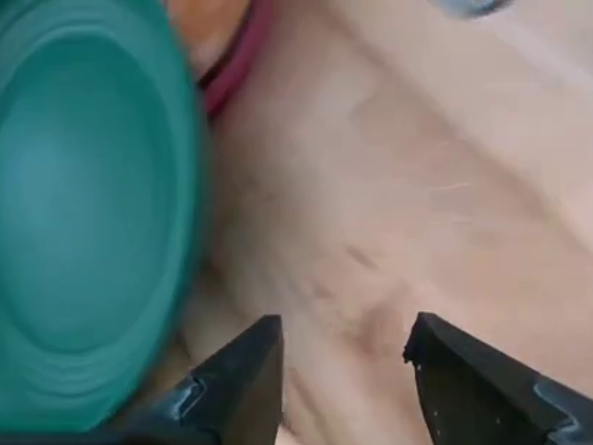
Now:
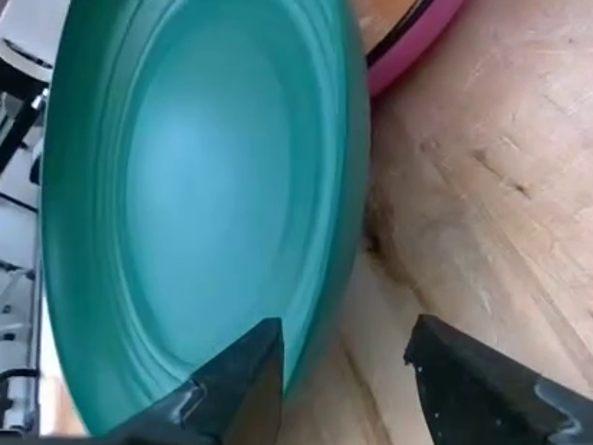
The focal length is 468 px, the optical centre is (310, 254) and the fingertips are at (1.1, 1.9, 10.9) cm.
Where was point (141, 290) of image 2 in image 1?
[6, 292]
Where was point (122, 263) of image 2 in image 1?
out of view
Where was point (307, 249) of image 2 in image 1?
[167, 243]
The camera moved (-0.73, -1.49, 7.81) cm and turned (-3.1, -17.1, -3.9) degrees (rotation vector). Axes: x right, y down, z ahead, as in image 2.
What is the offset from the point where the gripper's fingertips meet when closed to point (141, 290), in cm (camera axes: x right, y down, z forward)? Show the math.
Match in image 1: (6, 292)
Lens distortion: too large to triangulate
Depth: about 22.9 cm
Right of the camera = (x - centre x) * depth / focal length = (141 - 310) * 22.9 / 468 = -8.3 cm
Down from the camera = (y - centre y) * depth / focal length = (290 - 254) * 22.9 / 468 = 1.8 cm
Offset = (right, down, depth) - fingertips = (-8.3, 1.8, 22.9) - (1.1, 1.9, 10.9) = (-9.4, -0.1, 12.0) cm
Between the fingers? no
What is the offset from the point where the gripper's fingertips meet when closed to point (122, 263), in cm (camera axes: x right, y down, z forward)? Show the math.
Match in image 1: out of view, so can't triangulate
Depth: about 24.2 cm
Right of the camera = (x - centre x) * depth / focal length = (122 - 310) * 24.2 / 468 = -9.7 cm
Down from the camera = (y - centre y) * depth / focal length = (263 - 254) * 24.2 / 468 = 0.5 cm
Offset = (right, down, depth) - fingertips = (-9.7, 0.5, 24.2) - (1.1, 1.9, 10.9) = (-10.8, -1.4, 13.3) cm
Between the fingers? no
